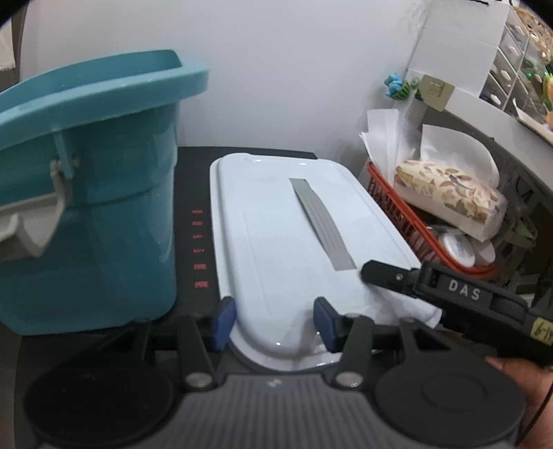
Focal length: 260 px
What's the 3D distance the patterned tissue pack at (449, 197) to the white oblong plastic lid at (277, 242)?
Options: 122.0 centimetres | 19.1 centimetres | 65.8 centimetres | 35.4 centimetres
19.1 centimetres
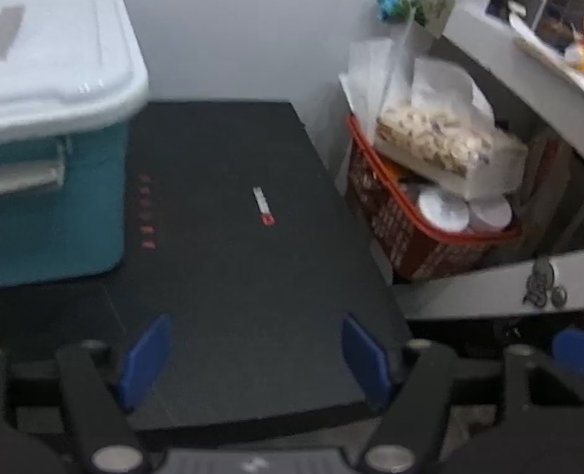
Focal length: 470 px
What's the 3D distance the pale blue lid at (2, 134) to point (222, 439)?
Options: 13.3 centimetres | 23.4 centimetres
23.4 centimetres
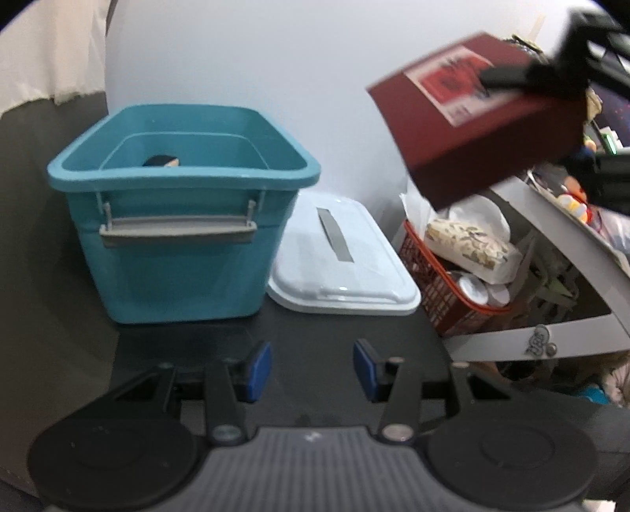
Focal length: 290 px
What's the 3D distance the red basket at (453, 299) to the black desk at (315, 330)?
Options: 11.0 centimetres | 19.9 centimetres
19.9 centimetres
